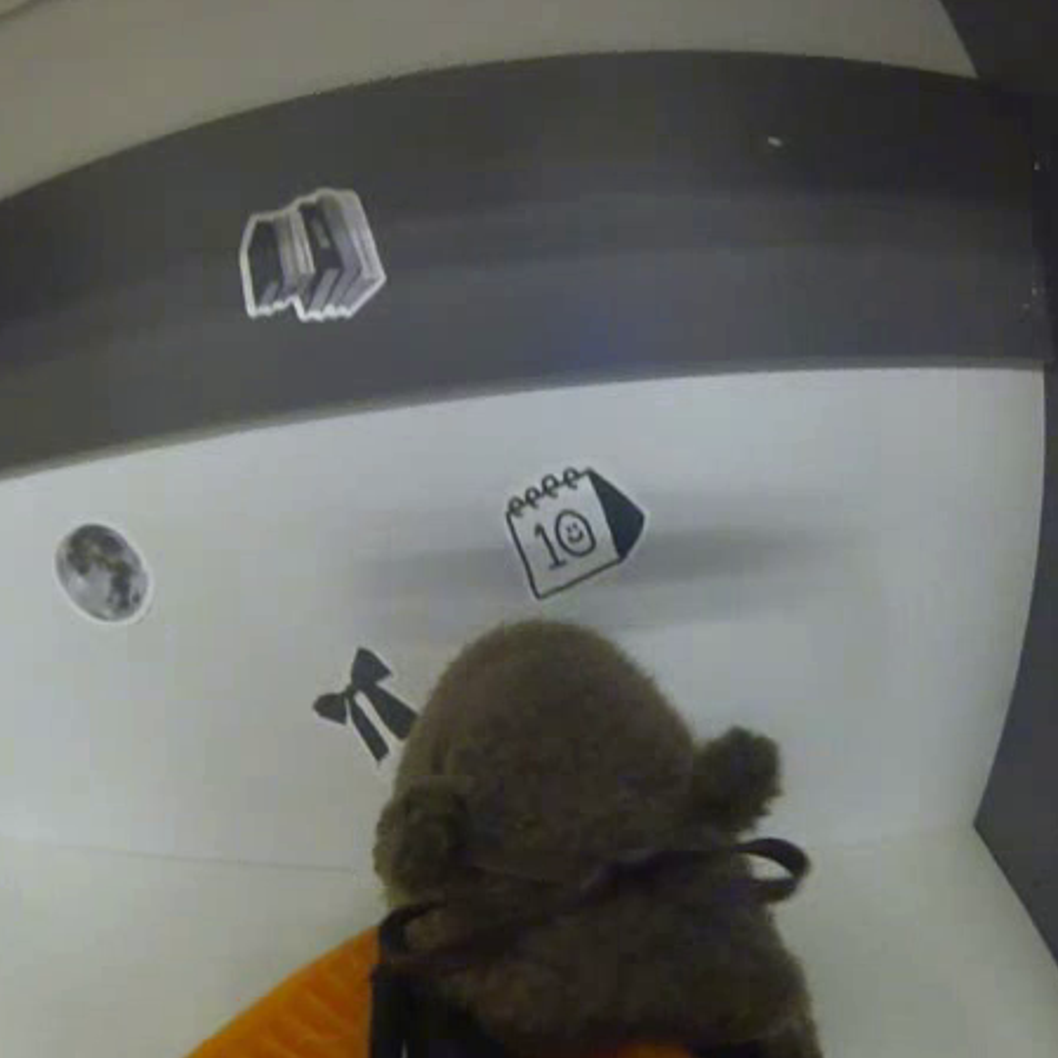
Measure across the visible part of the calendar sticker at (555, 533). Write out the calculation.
Physical size ≈ 4.0 cm
Opposite edges: (516, 553), (628, 497)
Apparent size = √((628 - 516)² + (553 - 497)²) = 125 px
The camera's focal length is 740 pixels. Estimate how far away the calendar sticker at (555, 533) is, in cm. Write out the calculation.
Distance = focal length · physical size / apparent size = 740 · 4.0 / 125 = 23.7 cm
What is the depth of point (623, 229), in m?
0.184
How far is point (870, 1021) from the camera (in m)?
0.177
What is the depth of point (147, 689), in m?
0.276
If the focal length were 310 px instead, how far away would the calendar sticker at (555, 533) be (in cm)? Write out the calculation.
Distance = focal length · physical size / apparent size = 310 · 4.0 / 125 = 9.9 cm
